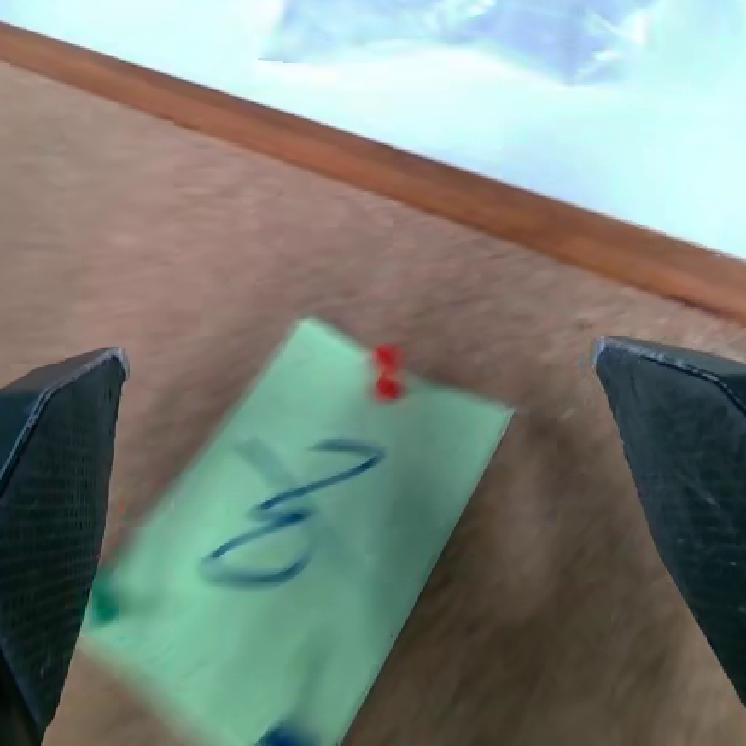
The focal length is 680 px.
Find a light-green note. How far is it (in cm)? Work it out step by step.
Position in the image: (301, 576)
Edges: (174, 482), (411, 606)
Size in pixels = √((411 - 174)² + (606 - 482)²) = 267 px
Actual size ≈ 5.4 cm
Distance from the camera = focal length · actual size / size in pixels = 680 · 5.4 / 267 = 13.8 cm
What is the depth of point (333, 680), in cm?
11.7
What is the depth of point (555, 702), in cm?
11.2
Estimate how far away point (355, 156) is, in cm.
20.0
